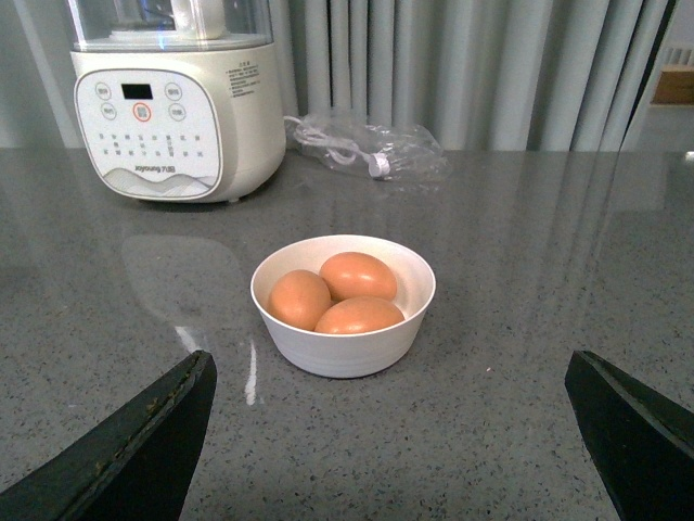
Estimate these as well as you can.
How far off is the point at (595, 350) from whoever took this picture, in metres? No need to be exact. The depth is 0.28 metres.
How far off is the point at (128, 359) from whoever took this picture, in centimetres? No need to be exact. Its depth is about 28 centimetres.
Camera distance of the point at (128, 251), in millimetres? 412 millimetres from the camera.
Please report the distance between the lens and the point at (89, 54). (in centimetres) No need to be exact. Looks like 40 centimetres.
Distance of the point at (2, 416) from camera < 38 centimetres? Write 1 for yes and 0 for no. 1
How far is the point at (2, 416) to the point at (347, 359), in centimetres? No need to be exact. About 20 centimetres.
